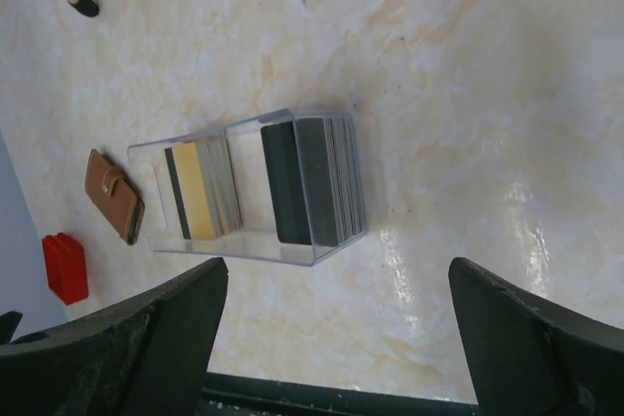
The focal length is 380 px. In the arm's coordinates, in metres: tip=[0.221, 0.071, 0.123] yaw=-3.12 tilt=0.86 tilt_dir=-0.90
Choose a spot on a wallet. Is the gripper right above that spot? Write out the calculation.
Wallet: pixel (108, 190)
Spot straight below the gripper: (442, 211)
Gap right in the picture ≈ -0.415 m
Gap up in the picture ≈ -0.025 m, after correcting for the viewing angle (in raw pixels, the point is above the landing spot)
Picture right, in the arm's axes = (cos(yaw), sin(yaw)) = (cos(-3.12), sin(-3.12)) = (-1.000, -0.022)
Picture up, in the arm's axes = (-sin(yaw), cos(yaw)) = (0.022, -1.000)
Move = gap right × picture right + gap up × picture up = -0.415 × (-1.000, -0.022) + (-0.025) × (0.022, -1.000) = (0.414, 0.034) m
Goal = tip + move = (0.221, 0.071) + (0.414, 0.034) = (0.635, 0.105) m
Length of the move = √(0.414² + 0.034²) = 0.415 m
Lined up (within 0.02 m)? 0.415 ≥ 0.02, so no
